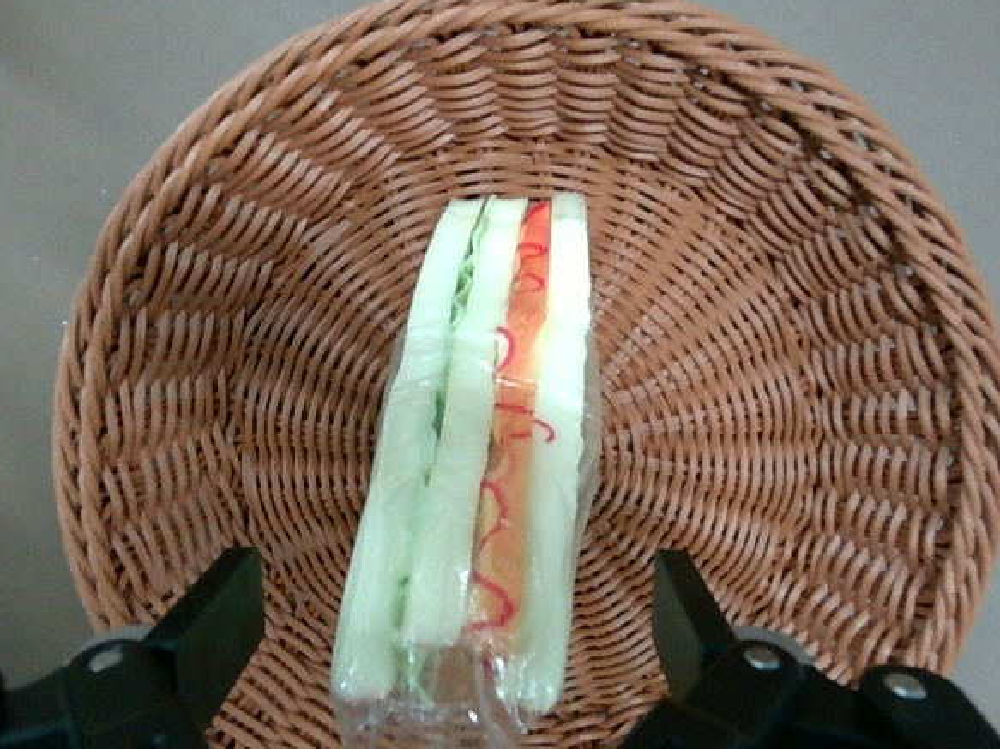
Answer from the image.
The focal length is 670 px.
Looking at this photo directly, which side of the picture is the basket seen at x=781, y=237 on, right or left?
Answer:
right
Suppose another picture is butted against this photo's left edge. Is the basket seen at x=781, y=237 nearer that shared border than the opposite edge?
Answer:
no
